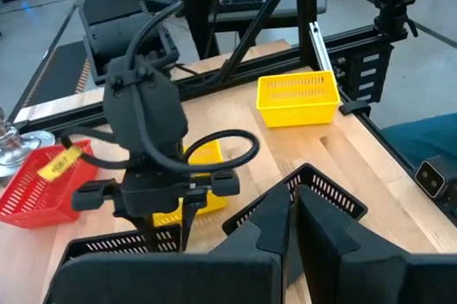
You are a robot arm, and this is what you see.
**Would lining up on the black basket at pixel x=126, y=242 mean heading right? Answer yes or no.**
No

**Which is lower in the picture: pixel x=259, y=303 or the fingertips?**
Pixel x=259, y=303

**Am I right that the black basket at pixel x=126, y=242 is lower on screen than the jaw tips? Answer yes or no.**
Yes

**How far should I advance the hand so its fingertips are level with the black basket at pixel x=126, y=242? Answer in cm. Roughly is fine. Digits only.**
21

